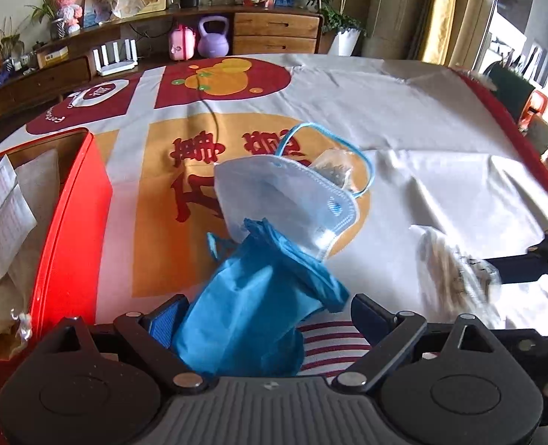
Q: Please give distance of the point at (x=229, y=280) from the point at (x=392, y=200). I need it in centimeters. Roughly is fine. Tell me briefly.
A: About 17 centimeters, straight-line.
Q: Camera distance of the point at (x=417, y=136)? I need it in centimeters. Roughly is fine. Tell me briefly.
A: Approximately 34 centimeters.
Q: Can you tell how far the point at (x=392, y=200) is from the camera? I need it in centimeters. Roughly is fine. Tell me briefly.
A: 24 centimeters from the camera.
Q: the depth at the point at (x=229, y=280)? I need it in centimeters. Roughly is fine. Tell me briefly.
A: Its depth is about 14 centimeters.
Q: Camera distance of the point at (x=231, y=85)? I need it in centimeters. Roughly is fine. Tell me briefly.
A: Its depth is about 38 centimeters.
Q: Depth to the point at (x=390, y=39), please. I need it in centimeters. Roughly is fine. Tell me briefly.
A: Close to 142 centimeters.
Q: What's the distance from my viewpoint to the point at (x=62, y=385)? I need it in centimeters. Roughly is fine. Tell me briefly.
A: Maybe 4 centimeters.
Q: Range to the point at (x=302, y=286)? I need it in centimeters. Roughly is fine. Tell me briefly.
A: It's about 14 centimeters away.
